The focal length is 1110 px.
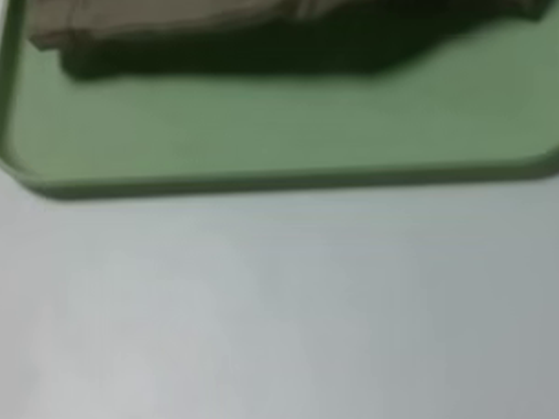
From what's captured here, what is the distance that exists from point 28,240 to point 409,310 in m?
0.163

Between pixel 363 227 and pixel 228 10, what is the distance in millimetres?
105

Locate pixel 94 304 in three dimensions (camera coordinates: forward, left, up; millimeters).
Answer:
(462, 74, -38)

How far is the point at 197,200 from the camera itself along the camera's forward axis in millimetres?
473

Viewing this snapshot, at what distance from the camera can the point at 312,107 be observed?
47.8 centimetres

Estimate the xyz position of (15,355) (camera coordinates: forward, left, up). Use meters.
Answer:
(0.460, 0.104, -0.057)

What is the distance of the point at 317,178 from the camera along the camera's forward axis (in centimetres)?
46.4

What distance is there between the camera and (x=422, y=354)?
43.0cm

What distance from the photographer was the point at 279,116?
0.479 meters

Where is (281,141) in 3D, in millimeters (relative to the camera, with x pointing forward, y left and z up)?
(474, -1, 29)

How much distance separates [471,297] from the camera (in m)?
0.435

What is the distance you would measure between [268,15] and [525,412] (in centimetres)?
18.4

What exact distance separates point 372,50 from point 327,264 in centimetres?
10.0

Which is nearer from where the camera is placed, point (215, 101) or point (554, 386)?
point (554, 386)

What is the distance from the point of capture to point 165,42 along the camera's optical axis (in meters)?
0.505

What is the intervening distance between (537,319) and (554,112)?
0.089 m

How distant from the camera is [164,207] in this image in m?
0.475

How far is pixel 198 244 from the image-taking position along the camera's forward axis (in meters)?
0.465

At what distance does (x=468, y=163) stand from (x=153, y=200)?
0.134 meters
